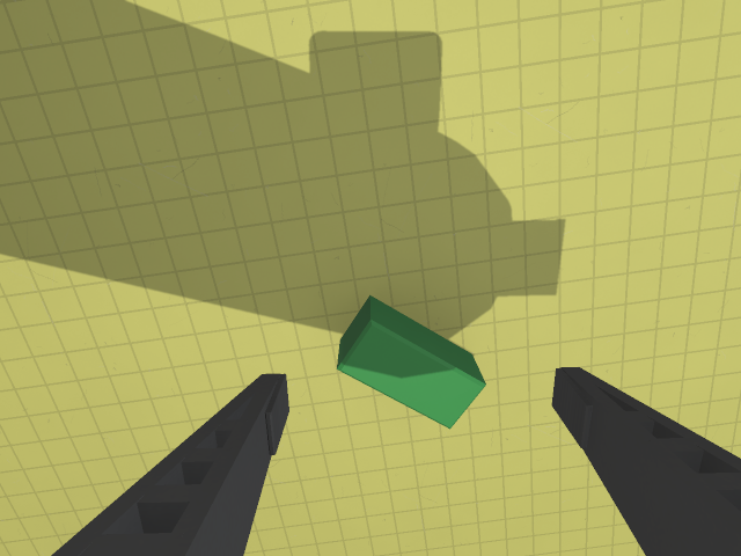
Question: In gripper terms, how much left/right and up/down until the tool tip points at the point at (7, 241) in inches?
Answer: 6.6 inches to the left and 0.7 inches up

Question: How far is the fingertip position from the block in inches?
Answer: 2.9 inches

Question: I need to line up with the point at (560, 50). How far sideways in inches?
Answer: 2.4 inches to the right

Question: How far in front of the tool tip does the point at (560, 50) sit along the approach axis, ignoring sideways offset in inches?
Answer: 3.7 inches

